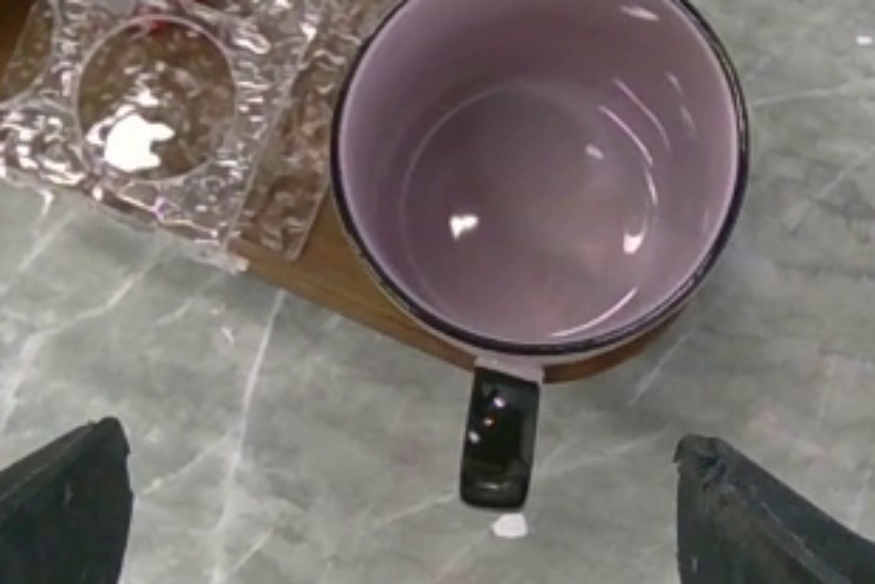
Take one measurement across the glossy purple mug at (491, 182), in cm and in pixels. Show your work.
True span ≈ 8.6 cm
Endpoints: (350, 68), (664, 321)
Span in pixels = √((664 - 350)² + (321 - 68)²) = 403 px
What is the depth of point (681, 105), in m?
0.284
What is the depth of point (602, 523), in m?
0.364
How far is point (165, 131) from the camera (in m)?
0.273
